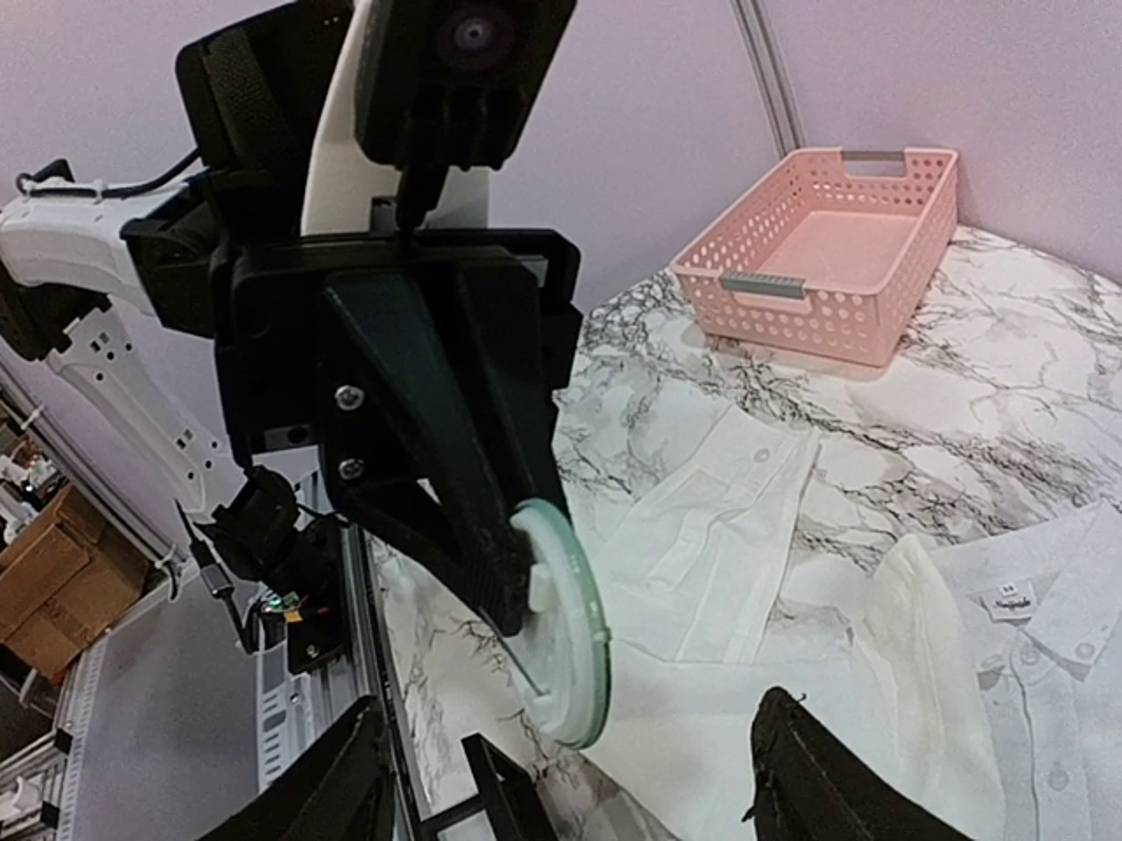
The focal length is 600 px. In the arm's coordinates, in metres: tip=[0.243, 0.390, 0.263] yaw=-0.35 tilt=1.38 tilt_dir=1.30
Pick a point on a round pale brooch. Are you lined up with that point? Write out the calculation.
Round pale brooch: pixel (565, 622)
Where the gripper would land, going straight down: (570, 725)
Gap right in the picture ≈ 0.010 m
Gap up in the picture ≈ 0.005 m
Picture right, in the arm's axes = (cos(yaw), sin(yaw)) = (cos(-0.35), sin(-0.35)) = (0.939, -0.343)
Picture up, in the arm's axes = (-sin(yaw), cos(yaw)) = (0.343, 0.939)
Move = gap right × picture right + gap up × picture up = 0.010 × (0.939, -0.343) + 0.005 × (0.343, 0.939) = (0.011, 0.001) m
Target = tip + move = (0.243, 0.390) + (0.011, 0.001) = (0.254, 0.391) m
Length of the move = √(0.011² + 0.001²) = 0.011 m
Lined up (within 0.02 m)? 0.011 < 0.02, so yes
